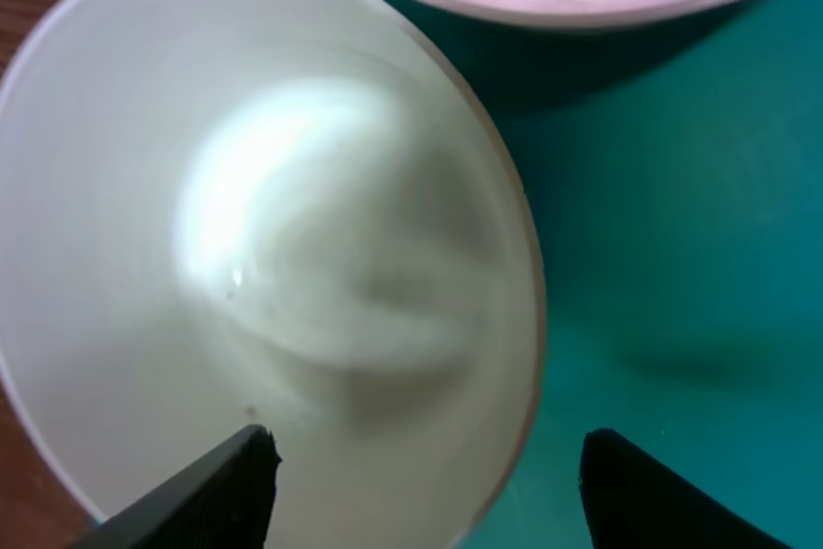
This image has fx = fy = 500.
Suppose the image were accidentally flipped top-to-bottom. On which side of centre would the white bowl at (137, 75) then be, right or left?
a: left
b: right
a: left
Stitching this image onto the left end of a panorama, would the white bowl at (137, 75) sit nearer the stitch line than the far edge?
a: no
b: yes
a: no
